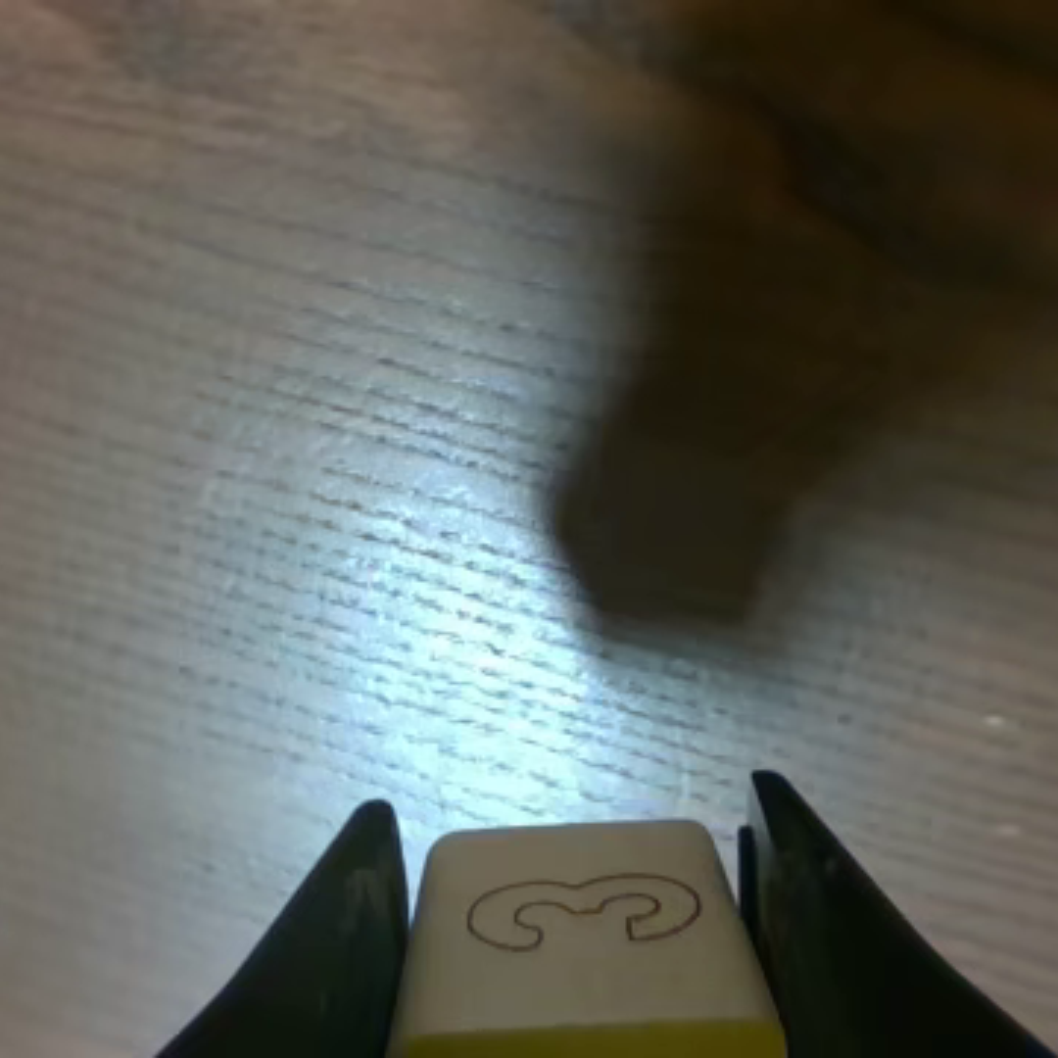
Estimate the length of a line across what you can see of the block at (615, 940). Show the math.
Actual span ~ 2.7 cm
Edge pixels: (412, 940), (747, 940)
Span in the image = 747 - 412 = 335 px
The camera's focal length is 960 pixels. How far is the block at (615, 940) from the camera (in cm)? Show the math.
Distance from the camera = focal length * actual span / span in the image = 960 * 2.7 / 335 = 7.7 cm
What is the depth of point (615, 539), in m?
0.125
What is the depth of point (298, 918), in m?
0.072
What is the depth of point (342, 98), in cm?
11.0
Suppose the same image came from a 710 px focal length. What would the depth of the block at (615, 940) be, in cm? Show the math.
Distance from the camera = focal length * actual span / span in the image = 710 * 2.7 / 335 = 5.7 cm
